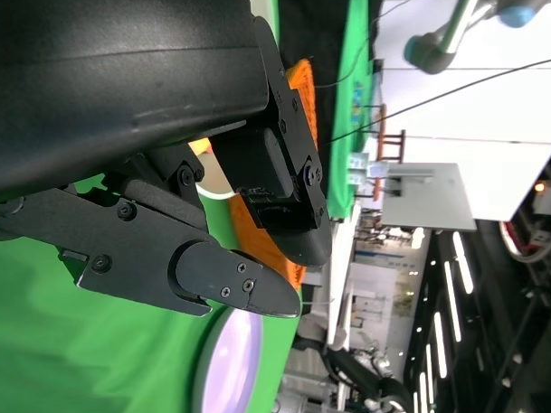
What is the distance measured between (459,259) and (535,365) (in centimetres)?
204.7

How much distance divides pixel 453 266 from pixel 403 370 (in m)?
2.249

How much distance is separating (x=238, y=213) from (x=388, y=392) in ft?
6.643

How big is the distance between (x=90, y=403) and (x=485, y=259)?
21.829ft

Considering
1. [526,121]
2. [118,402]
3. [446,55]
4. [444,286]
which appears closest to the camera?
[118,402]

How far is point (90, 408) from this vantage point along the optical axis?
0.277 m

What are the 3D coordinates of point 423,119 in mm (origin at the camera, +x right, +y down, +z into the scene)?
(903, -529, 2149)

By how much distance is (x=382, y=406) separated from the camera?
203.4 cm

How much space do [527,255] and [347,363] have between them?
15.284 feet

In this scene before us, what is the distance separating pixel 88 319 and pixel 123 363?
0.214 ft

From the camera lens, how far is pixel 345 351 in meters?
2.106

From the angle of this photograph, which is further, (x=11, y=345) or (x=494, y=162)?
(x=494, y=162)

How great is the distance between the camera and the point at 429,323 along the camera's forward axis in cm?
641.6

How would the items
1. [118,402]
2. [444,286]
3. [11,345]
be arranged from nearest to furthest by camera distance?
[11,345], [118,402], [444,286]

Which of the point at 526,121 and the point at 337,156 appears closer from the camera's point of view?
the point at 337,156

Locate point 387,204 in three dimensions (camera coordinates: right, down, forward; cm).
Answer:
(49.6, -0.8, 157.1)

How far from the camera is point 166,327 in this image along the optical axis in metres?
0.352

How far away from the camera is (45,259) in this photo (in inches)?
8.51

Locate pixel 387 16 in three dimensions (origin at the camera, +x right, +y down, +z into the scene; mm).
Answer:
(607, -1029, 1902)

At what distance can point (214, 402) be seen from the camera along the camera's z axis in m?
0.482

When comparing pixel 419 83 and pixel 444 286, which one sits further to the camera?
pixel 444 286

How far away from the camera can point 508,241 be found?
5.636m

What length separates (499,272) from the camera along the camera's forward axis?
5.604 m
